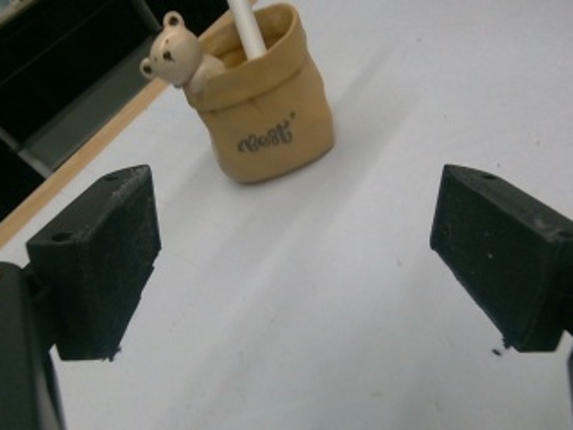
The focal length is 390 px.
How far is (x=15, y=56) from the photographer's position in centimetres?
134.5

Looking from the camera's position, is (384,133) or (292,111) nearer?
(292,111)

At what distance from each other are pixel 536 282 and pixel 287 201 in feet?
0.541

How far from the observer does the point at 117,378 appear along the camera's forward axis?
0.197m

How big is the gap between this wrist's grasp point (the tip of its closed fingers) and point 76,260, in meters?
0.057

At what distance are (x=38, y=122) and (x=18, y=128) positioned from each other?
2.99 inches

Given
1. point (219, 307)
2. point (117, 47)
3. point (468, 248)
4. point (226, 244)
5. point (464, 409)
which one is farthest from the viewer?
point (117, 47)

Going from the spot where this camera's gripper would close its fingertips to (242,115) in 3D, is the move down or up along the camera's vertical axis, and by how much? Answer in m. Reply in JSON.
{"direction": "up", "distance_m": 0.050}

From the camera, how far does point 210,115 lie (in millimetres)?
215

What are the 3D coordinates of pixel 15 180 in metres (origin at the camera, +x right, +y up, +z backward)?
(-0.991, 0.128, -1.383)

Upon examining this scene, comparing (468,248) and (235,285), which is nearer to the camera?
(468,248)

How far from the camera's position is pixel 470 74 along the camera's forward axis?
0.795ft

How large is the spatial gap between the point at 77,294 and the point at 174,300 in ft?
0.492

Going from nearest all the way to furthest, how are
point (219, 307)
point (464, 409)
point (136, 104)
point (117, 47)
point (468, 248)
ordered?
point (468, 248) < point (464, 409) < point (219, 307) < point (136, 104) < point (117, 47)

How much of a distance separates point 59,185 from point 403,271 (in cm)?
37.7

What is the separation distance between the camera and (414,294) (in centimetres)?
16.6

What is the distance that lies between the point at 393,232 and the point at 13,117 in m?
1.609

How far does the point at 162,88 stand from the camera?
16.91 inches

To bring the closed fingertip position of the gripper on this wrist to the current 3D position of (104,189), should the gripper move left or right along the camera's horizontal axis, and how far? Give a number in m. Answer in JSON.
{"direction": "left", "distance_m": 0.045}

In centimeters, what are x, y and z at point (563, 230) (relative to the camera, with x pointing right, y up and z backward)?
(5.3, -0.3, -7.5)

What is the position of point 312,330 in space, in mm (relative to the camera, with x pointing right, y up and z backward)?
(11, -51, -173)

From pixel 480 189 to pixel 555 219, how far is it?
0.017 meters

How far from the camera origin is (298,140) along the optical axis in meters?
0.228

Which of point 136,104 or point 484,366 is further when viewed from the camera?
point 136,104

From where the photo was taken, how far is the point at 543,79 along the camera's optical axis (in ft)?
0.709

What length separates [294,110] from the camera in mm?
215

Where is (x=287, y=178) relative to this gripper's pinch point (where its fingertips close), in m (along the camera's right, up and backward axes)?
(-0.001, 0.019, -0.138)
